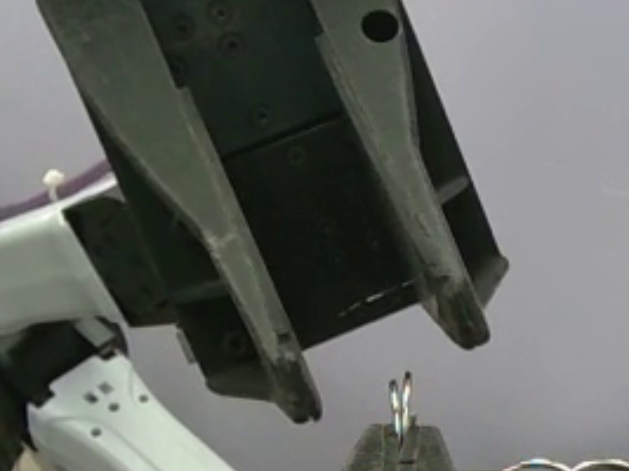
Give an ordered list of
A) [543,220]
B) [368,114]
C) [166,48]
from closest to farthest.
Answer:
[368,114], [166,48], [543,220]

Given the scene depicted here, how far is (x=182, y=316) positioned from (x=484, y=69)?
1.682 feet

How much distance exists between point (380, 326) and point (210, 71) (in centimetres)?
54.2

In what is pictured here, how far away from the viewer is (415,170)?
0.590 ft

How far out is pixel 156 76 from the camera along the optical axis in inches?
8.20

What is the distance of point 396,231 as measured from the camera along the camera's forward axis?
19.5cm

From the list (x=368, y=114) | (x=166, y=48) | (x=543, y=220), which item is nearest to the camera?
(x=368, y=114)

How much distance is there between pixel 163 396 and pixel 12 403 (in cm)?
25.8

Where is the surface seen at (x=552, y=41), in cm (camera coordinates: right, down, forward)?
(17.5, -14.3, 67.9)

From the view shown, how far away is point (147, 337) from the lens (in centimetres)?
78.5

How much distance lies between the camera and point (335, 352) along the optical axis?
2.514 ft

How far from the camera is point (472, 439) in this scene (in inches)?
30.08

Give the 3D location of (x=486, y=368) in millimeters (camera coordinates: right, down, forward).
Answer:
(142, 109, 747)

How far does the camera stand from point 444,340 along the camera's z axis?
748mm

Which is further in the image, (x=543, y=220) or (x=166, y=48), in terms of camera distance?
(x=543, y=220)

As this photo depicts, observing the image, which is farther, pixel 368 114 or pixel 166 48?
pixel 166 48

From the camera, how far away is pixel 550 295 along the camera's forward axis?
0.725 m

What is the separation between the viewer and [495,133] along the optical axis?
2.301ft

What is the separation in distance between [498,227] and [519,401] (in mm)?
150

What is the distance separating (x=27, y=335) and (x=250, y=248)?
411mm

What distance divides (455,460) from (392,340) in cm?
12.1

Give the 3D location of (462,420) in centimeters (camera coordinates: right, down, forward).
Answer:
(12.5, 15.5, 76.1)
